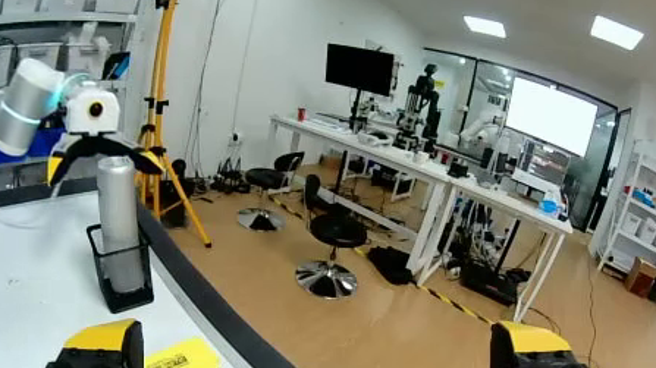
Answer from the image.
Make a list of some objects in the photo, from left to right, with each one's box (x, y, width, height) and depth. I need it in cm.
1. black mesh pen holder: [87, 224, 67, 90], 33.1 cm
2. silver cylindrical bottle: [97, 157, 48, 136], 29.9 cm
3. black stool: [238, 152, 66, 80], 213.5 cm
4. black stool: [295, 174, 72, 125], 177.8 cm
5. black monitor: [326, 44, 69, 53], 235.2 cm

